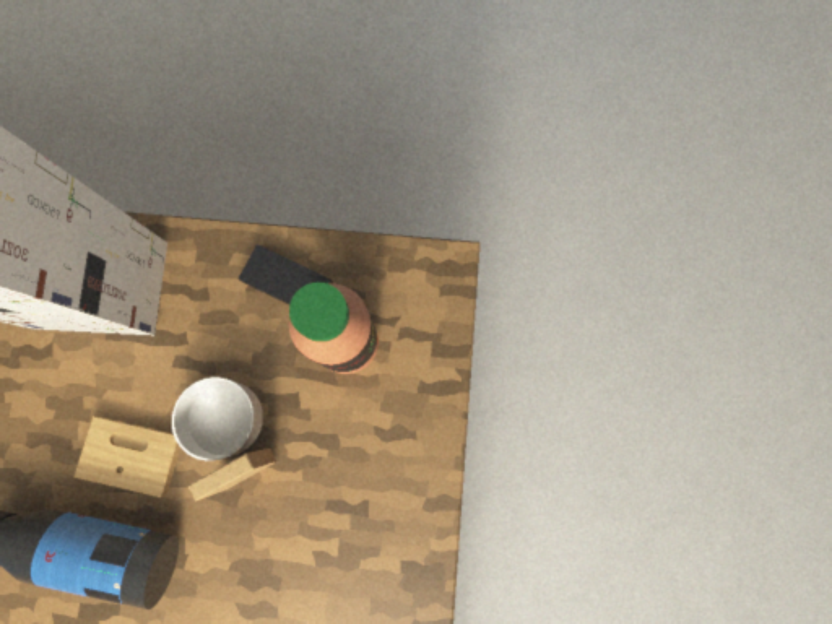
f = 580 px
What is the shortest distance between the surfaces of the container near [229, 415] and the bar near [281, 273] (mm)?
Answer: 66
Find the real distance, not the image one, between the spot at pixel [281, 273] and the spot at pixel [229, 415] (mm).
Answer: 107
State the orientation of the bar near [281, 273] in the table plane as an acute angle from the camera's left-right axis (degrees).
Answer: 26
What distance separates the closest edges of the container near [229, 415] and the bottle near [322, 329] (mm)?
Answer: 51
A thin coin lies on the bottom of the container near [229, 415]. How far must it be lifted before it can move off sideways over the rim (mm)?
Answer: 24
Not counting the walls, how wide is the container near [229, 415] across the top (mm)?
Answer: 52
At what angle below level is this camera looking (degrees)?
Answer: 80
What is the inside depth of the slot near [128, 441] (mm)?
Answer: 4
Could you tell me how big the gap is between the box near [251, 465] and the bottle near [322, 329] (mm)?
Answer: 68
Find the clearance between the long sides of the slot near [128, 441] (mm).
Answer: 9
